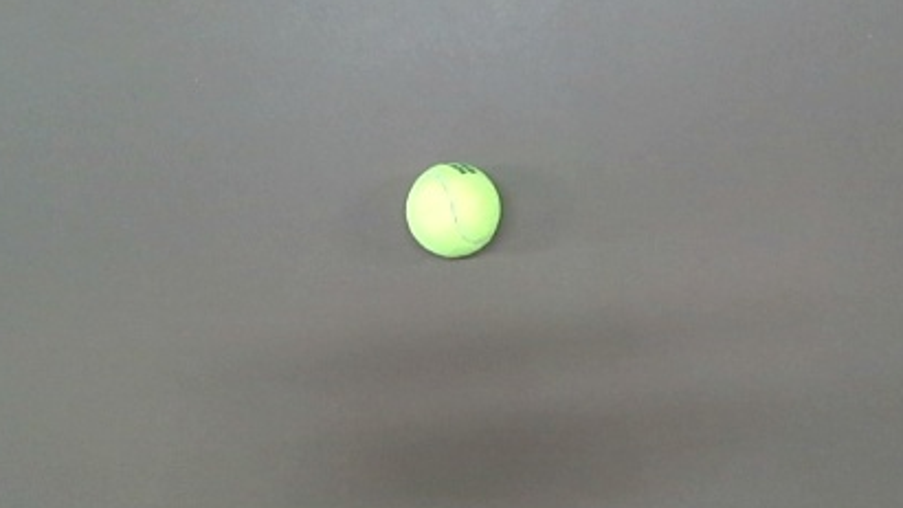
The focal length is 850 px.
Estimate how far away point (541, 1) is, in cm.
61.1
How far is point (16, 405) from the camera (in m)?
0.648
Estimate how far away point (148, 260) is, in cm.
63.4
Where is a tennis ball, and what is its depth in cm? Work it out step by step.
Pixel: (453, 210)
Edges: (405, 211), (502, 211)
Size in pixels = 502 - 405 = 97 px
Real size ≈ 6.7 cm
Depth = focal length · real size / size in pixels = 850 · 6.7 / 97 = 58.7 cm
